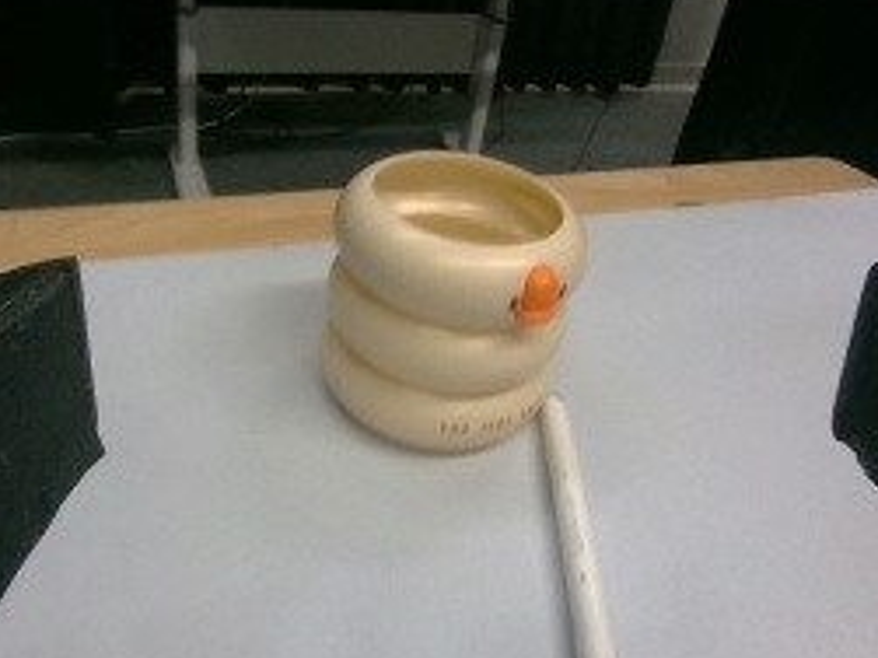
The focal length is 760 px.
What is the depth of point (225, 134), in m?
2.050
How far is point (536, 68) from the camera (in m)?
2.573
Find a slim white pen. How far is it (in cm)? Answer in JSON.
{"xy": [575, 533], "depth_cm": 28.5}
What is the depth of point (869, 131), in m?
1.168
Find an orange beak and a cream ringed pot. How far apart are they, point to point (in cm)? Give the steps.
Orange beak: at (536, 302), depth ≈ 27.6 cm
Cream ringed pot: at (480, 341), depth ≈ 28.8 cm
Gap across the image ≈ 2.4 cm
Depth gap = 28.8 - 27.6 = 1.2 cm
Total distance = √(gap across the image² + depth gap²) = √(2.4² + 1.2²) = 2.7 cm
